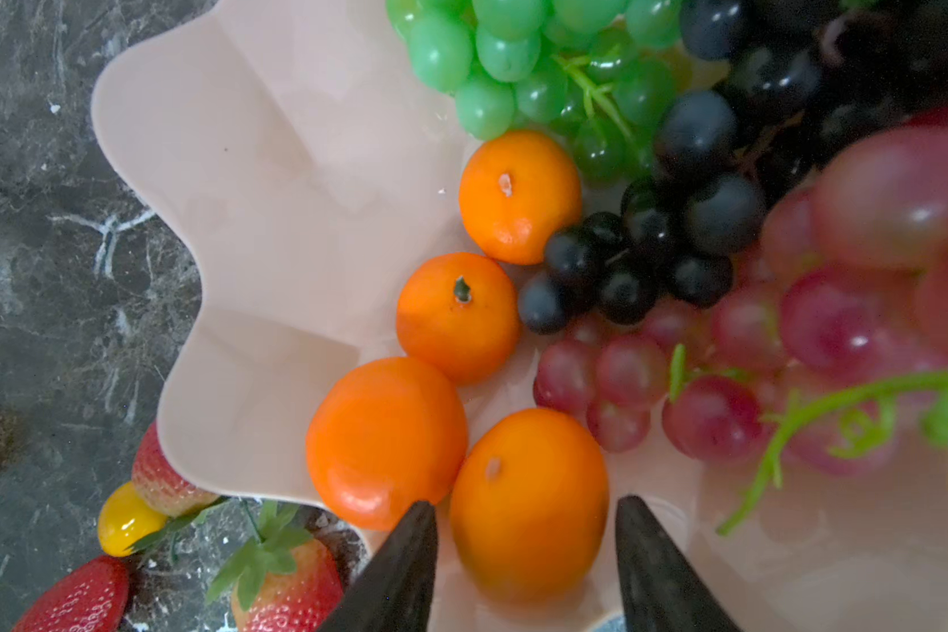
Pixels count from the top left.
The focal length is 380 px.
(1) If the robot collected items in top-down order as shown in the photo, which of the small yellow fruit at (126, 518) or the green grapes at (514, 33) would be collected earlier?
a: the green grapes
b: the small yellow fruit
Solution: a
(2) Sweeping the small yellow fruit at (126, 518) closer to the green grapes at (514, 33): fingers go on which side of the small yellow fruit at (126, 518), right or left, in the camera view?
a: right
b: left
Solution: b
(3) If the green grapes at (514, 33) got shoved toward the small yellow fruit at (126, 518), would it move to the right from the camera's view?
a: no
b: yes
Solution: a
